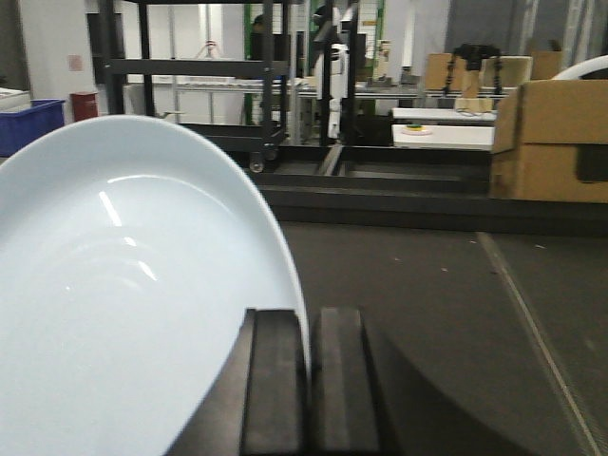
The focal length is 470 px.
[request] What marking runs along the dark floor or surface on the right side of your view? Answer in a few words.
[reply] A thin, pale straight line
[request] Under 10 cm from the camera, point (22, 418)? Answer yes or no.
[reply] no
[request] What is the true 3D distance from point (57, 319) to the spot at (123, 305)?
[reply] 2.7 cm
[request] For this image, determine the depth of the spot at (123, 305).
[reply] 17.7 cm
[request] Figure out the depth difference between point (431, 339) and the closer point (343, 326)
[reply] 60.7 cm
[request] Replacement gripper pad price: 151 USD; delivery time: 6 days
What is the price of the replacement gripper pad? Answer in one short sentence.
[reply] The replacement gripper pad costs 151 USD.
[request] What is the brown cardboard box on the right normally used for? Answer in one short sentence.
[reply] It is normally used for storing or shipping things.
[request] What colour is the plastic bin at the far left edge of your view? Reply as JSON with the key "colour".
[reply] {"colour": "blue"}
